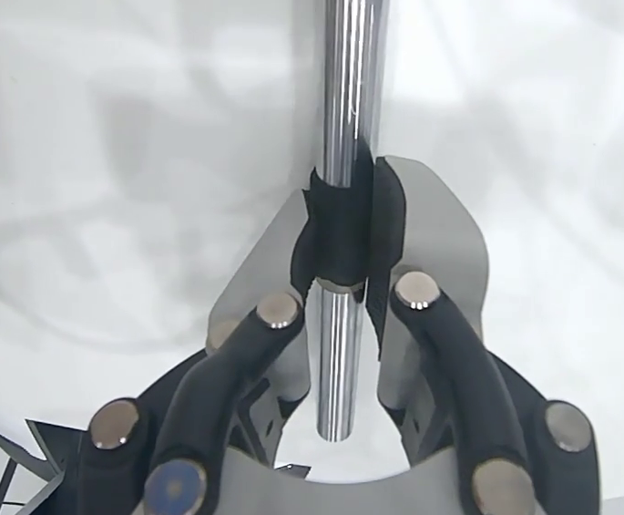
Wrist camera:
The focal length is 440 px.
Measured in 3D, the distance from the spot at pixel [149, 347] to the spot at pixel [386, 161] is 5 inches.
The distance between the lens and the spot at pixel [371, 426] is 8 inches.
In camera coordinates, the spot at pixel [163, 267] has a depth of 6 inches.
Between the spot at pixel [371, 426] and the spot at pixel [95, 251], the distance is 5 inches.
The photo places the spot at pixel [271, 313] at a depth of 3 inches.
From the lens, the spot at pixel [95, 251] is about 6 inches away.
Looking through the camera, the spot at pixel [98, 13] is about 4 inches away.
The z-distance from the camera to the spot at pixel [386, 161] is 4 inches.
